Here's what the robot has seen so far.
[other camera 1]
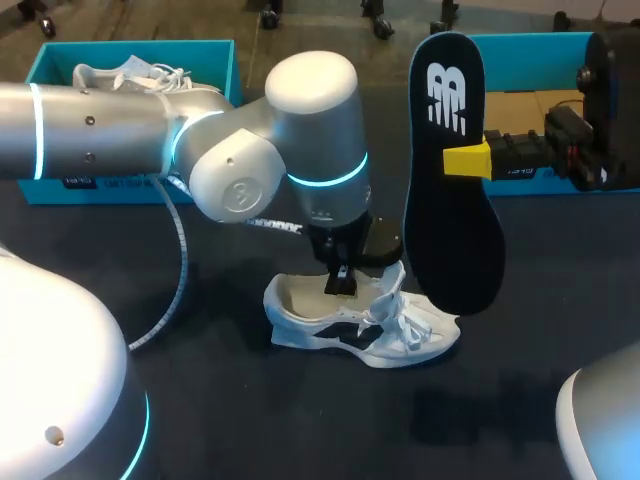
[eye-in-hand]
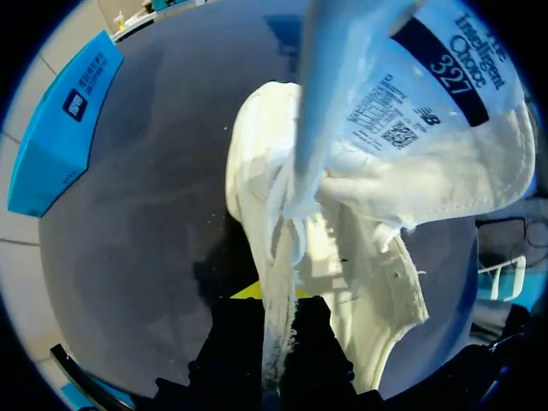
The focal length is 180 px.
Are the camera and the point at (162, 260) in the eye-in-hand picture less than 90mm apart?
no
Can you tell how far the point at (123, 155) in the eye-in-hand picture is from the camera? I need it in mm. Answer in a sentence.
Seen from the camera, the point at (123, 155) in the eye-in-hand picture lies at a depth of 174mm.
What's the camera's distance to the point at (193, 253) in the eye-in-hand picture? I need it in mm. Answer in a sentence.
Relative to the camera, the point at (193, 253) in the eye-in-hand picture sits at a depth of 161mm.
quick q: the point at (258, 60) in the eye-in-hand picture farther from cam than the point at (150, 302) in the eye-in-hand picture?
yes
